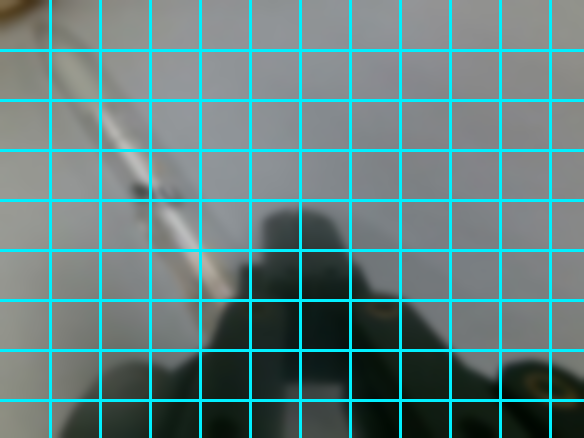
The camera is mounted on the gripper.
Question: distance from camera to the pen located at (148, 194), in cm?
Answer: 12

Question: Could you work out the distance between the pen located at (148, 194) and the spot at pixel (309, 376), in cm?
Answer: 7

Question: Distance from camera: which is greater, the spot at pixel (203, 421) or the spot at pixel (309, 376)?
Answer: spot at pixel (309, 376)

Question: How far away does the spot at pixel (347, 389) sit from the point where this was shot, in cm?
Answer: 7

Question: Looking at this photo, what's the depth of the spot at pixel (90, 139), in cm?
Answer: 13

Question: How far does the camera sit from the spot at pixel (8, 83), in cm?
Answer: 13

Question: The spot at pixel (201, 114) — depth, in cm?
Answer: 13

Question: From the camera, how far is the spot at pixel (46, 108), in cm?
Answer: 13

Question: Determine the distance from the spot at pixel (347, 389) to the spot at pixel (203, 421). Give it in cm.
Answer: 4

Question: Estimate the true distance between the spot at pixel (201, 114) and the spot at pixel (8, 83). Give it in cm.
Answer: 7

